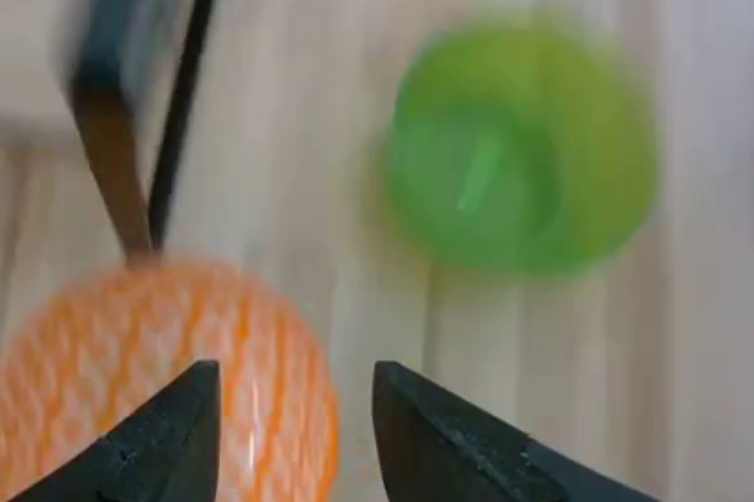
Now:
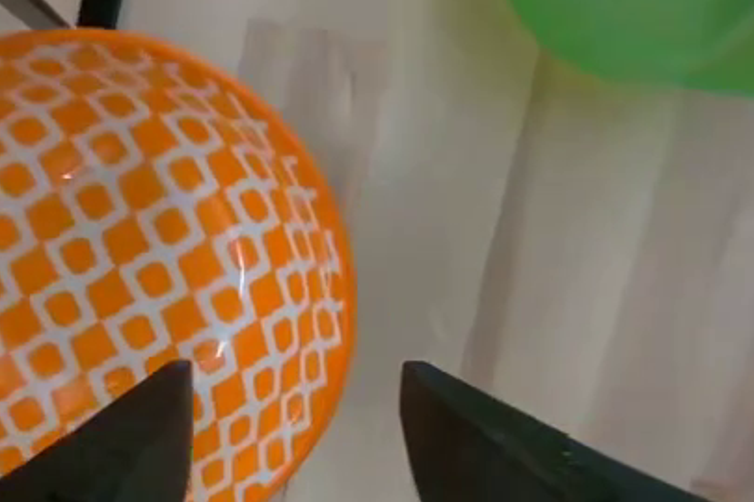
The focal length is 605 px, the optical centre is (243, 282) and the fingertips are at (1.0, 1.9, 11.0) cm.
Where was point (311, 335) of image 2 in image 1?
[314, 438]
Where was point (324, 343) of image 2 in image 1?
[323, 440]
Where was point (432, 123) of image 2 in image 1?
[369, 308]
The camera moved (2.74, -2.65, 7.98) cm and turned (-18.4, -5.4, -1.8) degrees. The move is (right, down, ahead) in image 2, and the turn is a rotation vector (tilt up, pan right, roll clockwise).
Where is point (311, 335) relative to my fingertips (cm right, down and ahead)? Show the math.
In image 1: (314, 438)
Lens distortion: small
Corrected for the turn = (314, 438) rotated by (18.4, 5.4, 1.8) degrees = (368, 244)
Disparity in y = 244 - 335 = -91 px
Pixels from centre = 244 - 282 = -38 px
Depth = (focal length * move down - pixels from centre * move ahead) / disparity = (605 * (-2.65) - (-38) * 7.98) / (-91) = (-1603.25 - (-303.24)) / (-91) = -1300.01 / (-91) = 14.3 cm
Right of the camera = (x - centre x) * depth / focal length = (311 - 243) * 14.3 / 605 = 1.6 cm
Down from the camera = (y - centre y) * depth / focal length = (335 - 282) * 14.3 / 605 = 1.3 cm
From the fingertips = (right, down, depth) - fingertips = (1.6, 1.3, 14.3) - (1.0, 1.9, 11.0) = (0.6, -0.6, 3.3) cm
Would closing now pinch that exact spot? no
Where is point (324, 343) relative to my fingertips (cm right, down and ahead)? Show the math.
In image 1: (323, 440)
Lens distortion: small
Corrected for the turn = (323, 440) rotated by (18.4, 5.4, 1.8) degrees = (377, 246)
Disparity in y = 246 - 343 = -97 px
Pixels from centre = 246 - 282 = -36 px
Depth = (focal length * move down - pixels from centre * move ahead) / disparity = (605 * (-2.65) - (-36) * 7.98) / (-97) = (-1603.25 - (-287.28)) / (-97) = -1315.97 / (-97) = 13.6 cm
Right of the camera = (x - centre x) * depth / focal length = (324 - 243) * 13.6 / 605 = 1.8 cm
Down from the camera = (y - centre y) * depth / focal length = (343 - 282) * 13.6 / 605 = 1.4 cm
From the fingertips = (right, down, depth) - fingertips = (1.8, 1.4, 13.6) - (1.0, 1.9, 11.0) = (0.8, -0.5, 2.6) cm
Would closing now pinch that exact spot? no
